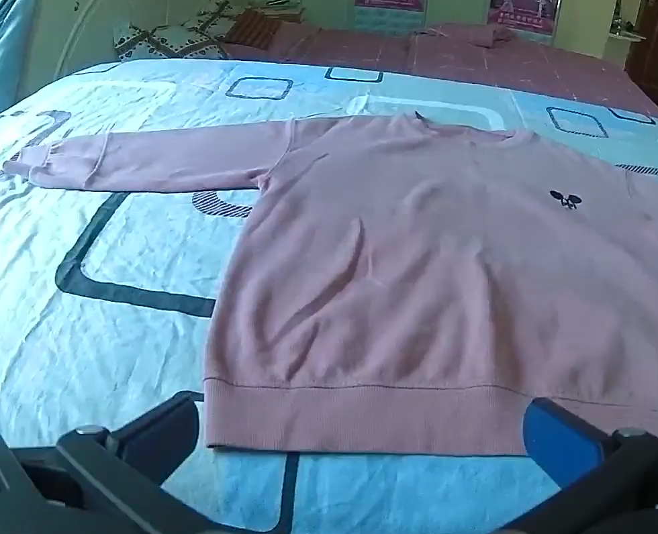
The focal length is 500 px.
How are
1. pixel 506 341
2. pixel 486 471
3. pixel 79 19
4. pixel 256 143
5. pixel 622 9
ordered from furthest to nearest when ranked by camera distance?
pixel 622 9 → pixel 79 19 → pixel 256 143 → pixel 506 341 → pixel 486 471

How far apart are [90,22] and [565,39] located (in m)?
2.415

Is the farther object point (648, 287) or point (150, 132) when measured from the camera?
point (150, 132)

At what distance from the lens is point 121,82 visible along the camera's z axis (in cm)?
83.5

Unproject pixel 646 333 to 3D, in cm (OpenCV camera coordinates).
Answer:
(29.3, 6.0, 39.5)

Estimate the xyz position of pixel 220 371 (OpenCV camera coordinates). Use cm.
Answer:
(-8.2, 7.8, 36.6)

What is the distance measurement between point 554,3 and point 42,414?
2897 mm

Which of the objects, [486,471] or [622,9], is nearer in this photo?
[486,471]

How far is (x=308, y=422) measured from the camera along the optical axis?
0.338 meters

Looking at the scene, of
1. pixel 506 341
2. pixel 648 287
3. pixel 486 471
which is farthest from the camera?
pixel 648 287

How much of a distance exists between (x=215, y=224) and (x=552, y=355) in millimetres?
355

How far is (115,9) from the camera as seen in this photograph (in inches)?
51.22

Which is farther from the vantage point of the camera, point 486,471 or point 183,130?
point 183,130

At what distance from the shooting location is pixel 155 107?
2.474 ft

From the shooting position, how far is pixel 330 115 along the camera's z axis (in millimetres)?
740

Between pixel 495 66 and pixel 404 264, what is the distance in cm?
152.8

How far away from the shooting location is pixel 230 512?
0.954 feet

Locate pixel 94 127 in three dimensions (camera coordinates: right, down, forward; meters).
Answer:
(-0.366, -0.217, 0.696)

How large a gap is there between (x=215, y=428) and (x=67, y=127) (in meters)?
0.594

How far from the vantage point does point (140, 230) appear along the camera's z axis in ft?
1.658

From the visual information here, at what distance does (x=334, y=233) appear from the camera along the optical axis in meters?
0.508

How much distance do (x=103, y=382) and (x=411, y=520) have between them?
250mm

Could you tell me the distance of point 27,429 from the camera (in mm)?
316
